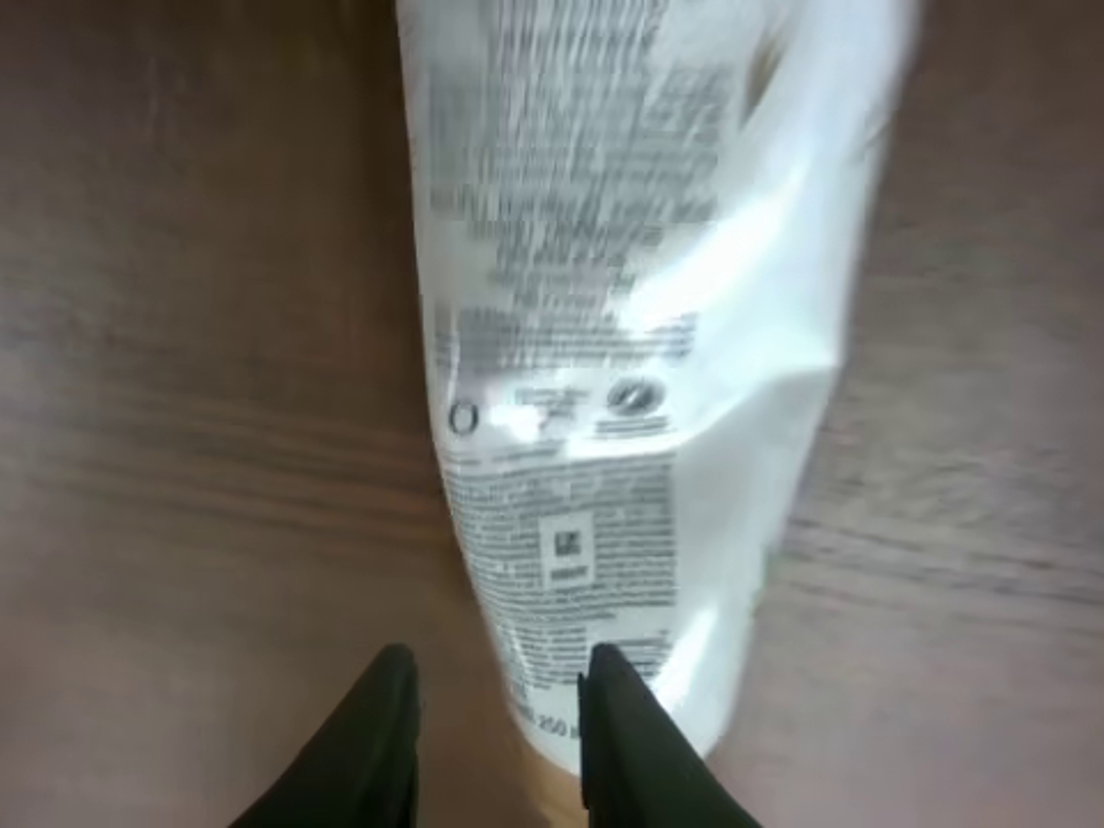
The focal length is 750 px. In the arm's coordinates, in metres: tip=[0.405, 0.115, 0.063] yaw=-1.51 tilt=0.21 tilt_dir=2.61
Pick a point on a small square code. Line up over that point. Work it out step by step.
Small square code: pixel (571, 548)
Spot straight below the gripper: (516, 500)
Gap right in the picture ≈ 0.009 m
Gap up in the picture ≈ -0.009 m
Picture right, in the arm's axes = (cos(yaw), sin(yaw)) = (cos(-1.51), sin(-1.51)) = (0.061, -0.998)
Picture up, in the arm's axes = (-sin(yaw), cos(yaw)) = (0.998, 0.061)
Move = gap right × picture right + gap up × picture up = 0.009 × (0.061, -0.998) + (-0.009) × (0.998, 0.061) = (-0.008, -0.010) m
Goal = tip + move = (0.405, 0.115) + (-0.008, -0.010) = (0.397, 0.105) m
Distance to move = √((-0.008)² + (-0.010)²) = 0.013 m
Lined up to begin with (within 0.02 m)? 0.013 < 0.02, so yes
